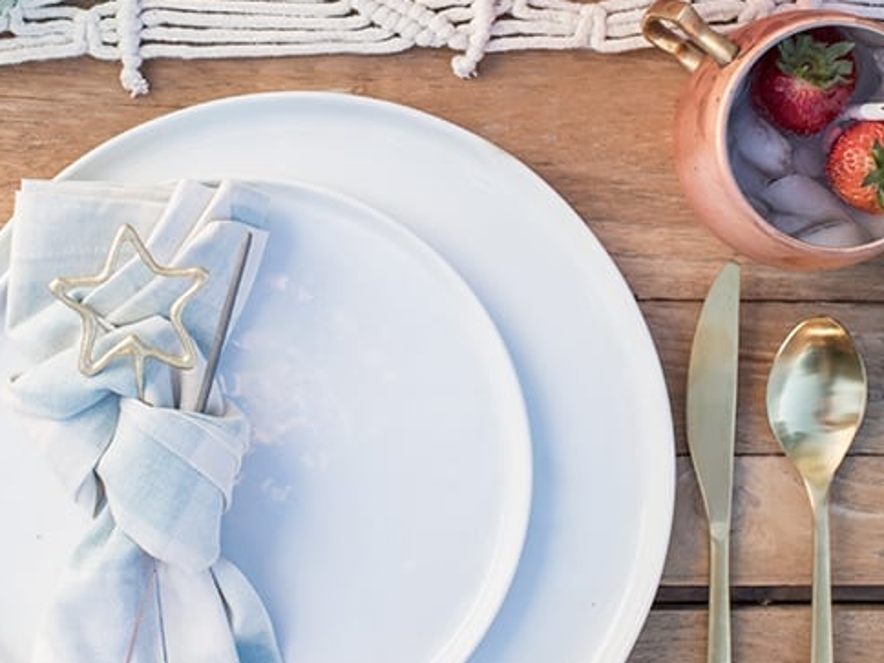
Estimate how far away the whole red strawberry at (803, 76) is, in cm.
67.4
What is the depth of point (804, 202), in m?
0.684
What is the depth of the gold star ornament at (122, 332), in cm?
65.0
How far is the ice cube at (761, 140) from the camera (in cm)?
68.8
